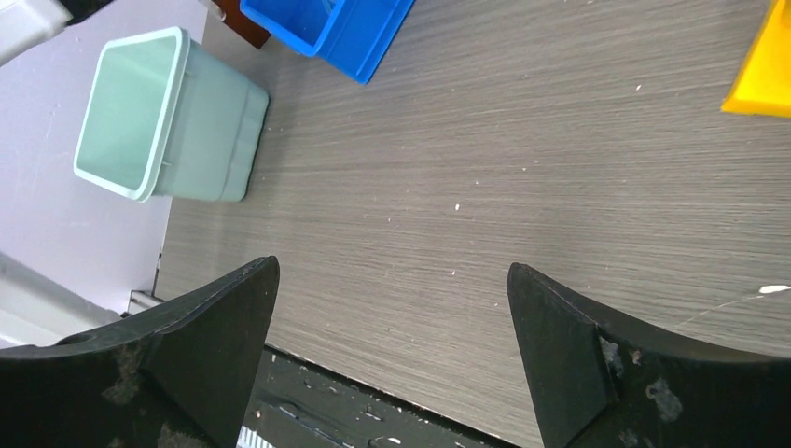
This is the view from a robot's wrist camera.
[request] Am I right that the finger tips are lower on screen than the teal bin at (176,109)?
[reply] Yes
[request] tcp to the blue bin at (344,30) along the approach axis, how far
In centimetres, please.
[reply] Around 33.8 centimetres
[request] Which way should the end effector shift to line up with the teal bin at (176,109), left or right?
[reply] Left
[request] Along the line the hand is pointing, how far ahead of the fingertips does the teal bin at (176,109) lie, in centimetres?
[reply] Around 32.3 centimetres
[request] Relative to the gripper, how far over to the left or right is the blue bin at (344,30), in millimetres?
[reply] Left by 53 millimetres
